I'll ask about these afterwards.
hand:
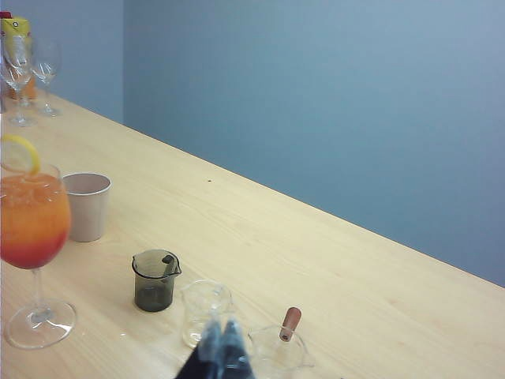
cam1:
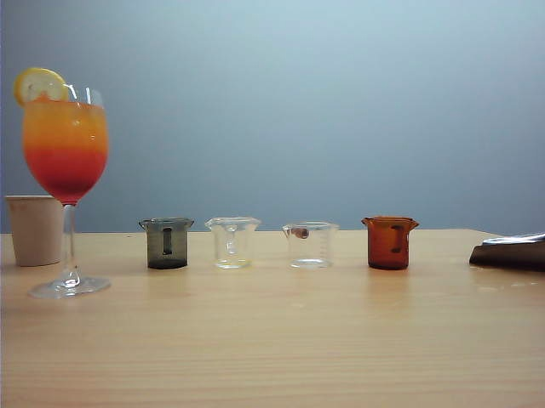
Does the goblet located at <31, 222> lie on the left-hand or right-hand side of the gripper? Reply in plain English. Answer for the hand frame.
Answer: Relative to the gripper, the goblet located at <31, 222> is on the left.
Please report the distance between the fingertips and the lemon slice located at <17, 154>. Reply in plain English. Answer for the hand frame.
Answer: Distance from the claw tips to the lemon slice located at <17, 154> is estimated at 13.9 inches.
